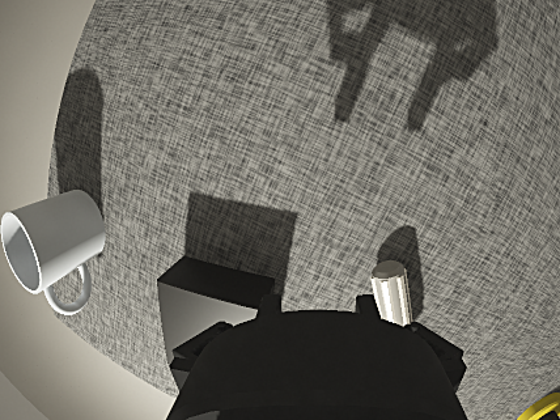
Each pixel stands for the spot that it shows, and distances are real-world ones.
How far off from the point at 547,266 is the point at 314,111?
0.810 ft

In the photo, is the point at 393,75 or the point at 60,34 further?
the point at 60,34

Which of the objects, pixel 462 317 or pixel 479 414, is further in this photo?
pixel 479 414

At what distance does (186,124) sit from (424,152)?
171 mm

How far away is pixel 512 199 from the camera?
164 mm

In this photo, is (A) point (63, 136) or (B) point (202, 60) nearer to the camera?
(B) point (202, 60)

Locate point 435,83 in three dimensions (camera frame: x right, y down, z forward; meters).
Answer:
(0.103, -0.087, 0.157)

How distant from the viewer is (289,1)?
0.526 ft

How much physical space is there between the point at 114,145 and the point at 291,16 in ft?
0.575

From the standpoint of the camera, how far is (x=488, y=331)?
0.641 ft

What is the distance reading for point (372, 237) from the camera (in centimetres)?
19.3

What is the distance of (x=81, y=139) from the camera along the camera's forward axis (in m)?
0.218

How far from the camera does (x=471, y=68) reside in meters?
0.148

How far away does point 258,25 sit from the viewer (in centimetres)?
16.9

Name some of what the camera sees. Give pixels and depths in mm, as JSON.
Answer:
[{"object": "mug", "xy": [54, 244], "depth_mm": 175}, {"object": "screwdriver", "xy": [391, 292], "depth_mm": 176}, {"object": "box", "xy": [206, 298], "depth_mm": 180}]

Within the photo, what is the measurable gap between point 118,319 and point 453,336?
1.139ft

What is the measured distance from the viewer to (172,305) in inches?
7.39

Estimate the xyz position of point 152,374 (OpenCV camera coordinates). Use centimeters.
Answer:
(-16.4, 20.2, 28.7)
